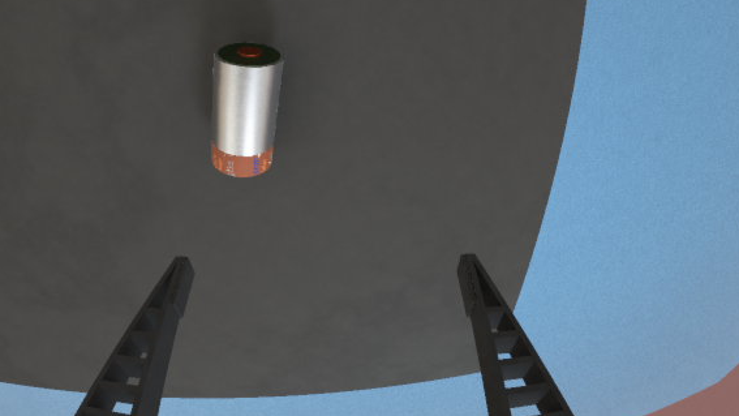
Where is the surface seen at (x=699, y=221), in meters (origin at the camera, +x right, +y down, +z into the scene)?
(1.413, 0.058, 1.403)

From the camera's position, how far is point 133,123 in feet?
0.691

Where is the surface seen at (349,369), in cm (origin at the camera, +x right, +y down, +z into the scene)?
(-2.0, 17.3, 42.5)

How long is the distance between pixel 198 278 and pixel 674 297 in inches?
94.12

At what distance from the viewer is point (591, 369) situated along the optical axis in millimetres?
2261

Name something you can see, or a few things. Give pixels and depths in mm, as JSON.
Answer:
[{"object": "battery", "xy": [245, 107], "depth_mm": 180}]

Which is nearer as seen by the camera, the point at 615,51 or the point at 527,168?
the point at 527,168

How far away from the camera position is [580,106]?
39.14 inches

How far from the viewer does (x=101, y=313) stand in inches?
12.91

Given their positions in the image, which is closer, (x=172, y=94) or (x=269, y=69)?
(x=269, y=69)

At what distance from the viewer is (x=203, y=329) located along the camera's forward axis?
352 mm

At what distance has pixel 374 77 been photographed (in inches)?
8.36

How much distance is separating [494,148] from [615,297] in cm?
185.0

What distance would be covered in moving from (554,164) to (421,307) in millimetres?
168

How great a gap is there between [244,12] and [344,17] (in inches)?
1.93

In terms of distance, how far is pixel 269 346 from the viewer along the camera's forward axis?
37.9cm

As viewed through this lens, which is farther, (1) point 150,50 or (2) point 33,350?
(2) point 33,350

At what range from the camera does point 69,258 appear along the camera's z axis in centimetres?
27.7
